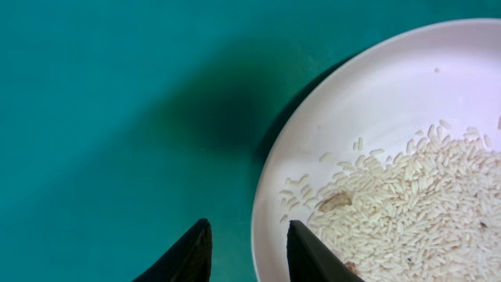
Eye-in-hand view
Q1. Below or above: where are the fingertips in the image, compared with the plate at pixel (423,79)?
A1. below

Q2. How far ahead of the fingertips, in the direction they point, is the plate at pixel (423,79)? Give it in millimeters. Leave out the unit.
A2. 62

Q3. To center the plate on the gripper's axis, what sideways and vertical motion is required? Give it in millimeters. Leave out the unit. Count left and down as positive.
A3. -92, -45

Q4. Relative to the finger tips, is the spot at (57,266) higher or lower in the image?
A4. lower

